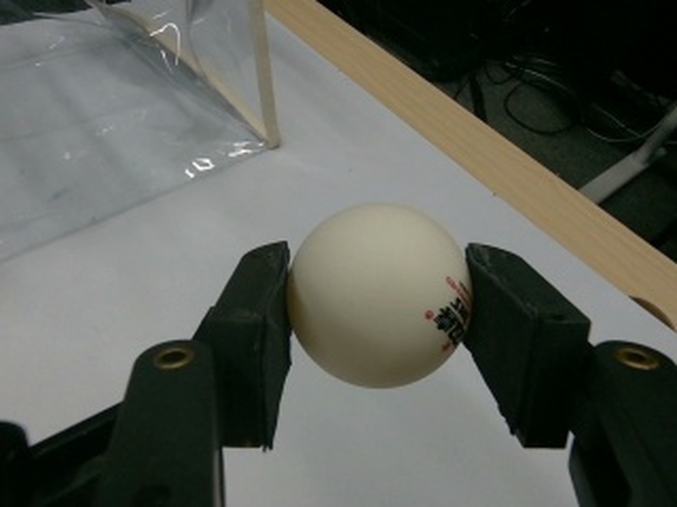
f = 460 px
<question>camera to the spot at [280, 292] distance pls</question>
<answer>~0.086 m</answer>
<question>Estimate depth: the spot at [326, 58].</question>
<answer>~0.494 m</answer>
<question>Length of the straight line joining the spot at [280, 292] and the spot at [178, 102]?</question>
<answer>~0.359 m</answer>
